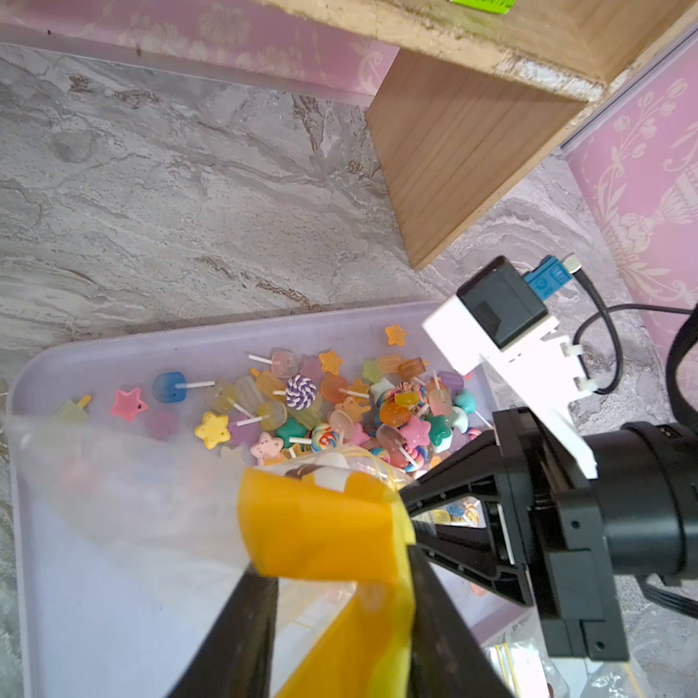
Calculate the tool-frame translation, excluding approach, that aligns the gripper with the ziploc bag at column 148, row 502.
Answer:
0.122 metres to the left and 0.110 metres down
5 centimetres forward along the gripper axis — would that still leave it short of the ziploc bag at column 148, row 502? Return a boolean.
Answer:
true
